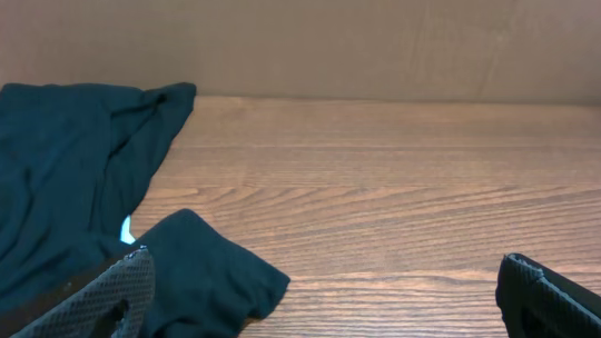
<question>how much further forward from the gripper tips to the black fabric at (71, 142)
Use inches. Round it.</question>
<answer>In the gripper's forward direction, the gap from the tips to the black fabric at (71, 142) measures 11 inches.</answer>
<question>You're trying to reach the black fabric at (71, 142). Move left or right?</question>
<answer>Relative to my fingers, the black fabric at (71, 142) is on my left.</answer>
